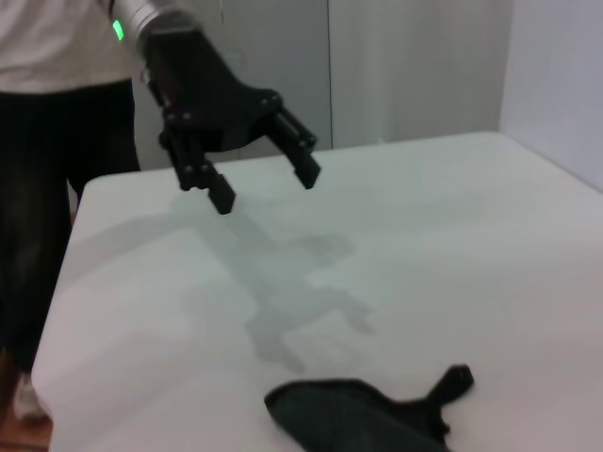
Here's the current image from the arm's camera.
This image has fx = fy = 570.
Give a pixel on a person, and its distance along the optical axis in cm. Write "absent" for anything that's not in the picture.
47,141, 106.8 cm
Find the distance between the point at 19,112 and the camera. Reply in plain English.
Estimated at 101.7 cm.
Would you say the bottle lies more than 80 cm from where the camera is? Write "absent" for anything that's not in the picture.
absent
